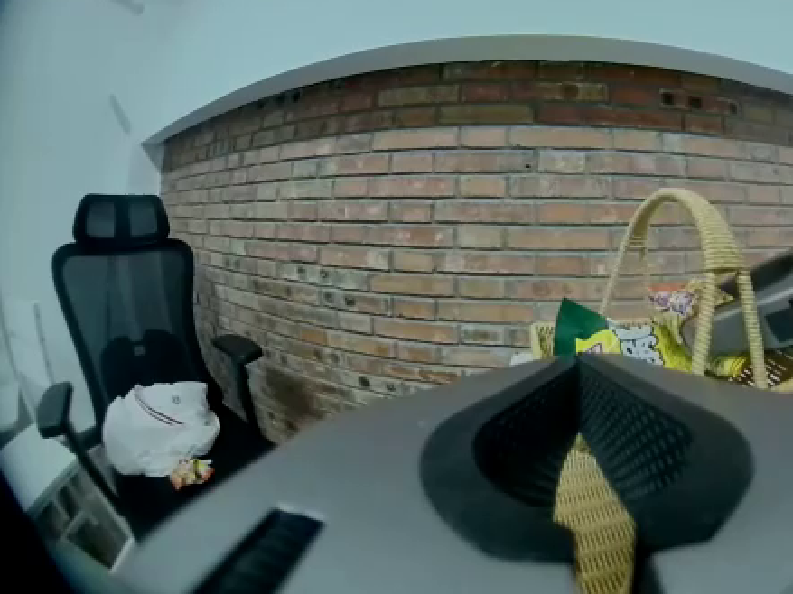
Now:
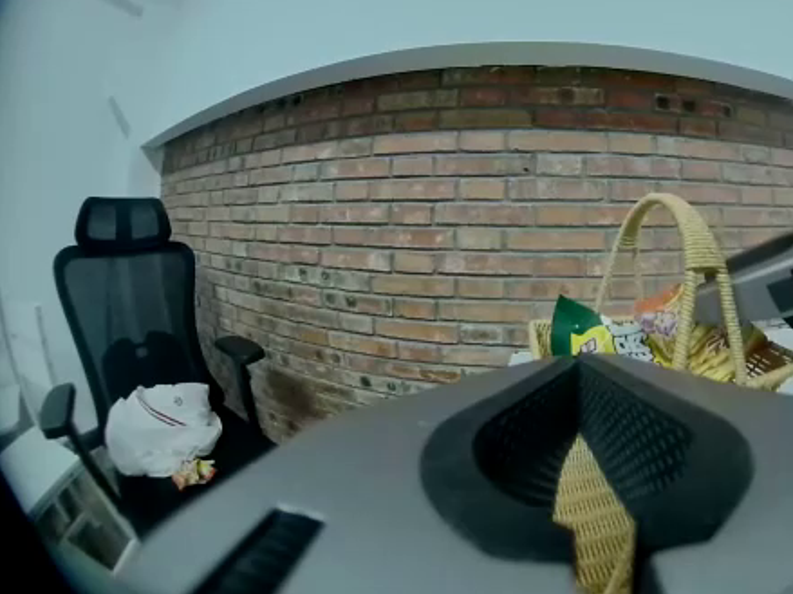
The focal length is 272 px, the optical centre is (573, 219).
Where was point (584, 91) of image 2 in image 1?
[588, 86]
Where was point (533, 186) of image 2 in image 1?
[535, 184]
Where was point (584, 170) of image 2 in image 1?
[587, 167]
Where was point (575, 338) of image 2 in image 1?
[580, 343]
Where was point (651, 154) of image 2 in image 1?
[656, 151]
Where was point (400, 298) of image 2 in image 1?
[399, 298]
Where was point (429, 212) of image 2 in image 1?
[428, 209]
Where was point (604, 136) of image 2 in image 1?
[608, 132]
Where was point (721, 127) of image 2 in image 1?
[727, 124]
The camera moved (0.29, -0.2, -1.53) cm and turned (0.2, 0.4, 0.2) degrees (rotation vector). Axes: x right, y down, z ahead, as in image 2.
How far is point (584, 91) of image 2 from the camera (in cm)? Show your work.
Same point in image 1: (588, 86)
Lens distortion: too large to triangulate
Estimated depth ~ 64.2 cm
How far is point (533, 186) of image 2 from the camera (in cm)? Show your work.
Same point in image 1: (535, 184)
Lens distortion: small
With the camera's turn undone = (535, 184) rotated by (-0.2, -0.4, -0.2) degrees = (533, 185)
Disparity in y = 185 - 186 = -1 px, too small to triangulate
Estimated depth ~ 63.3 cm
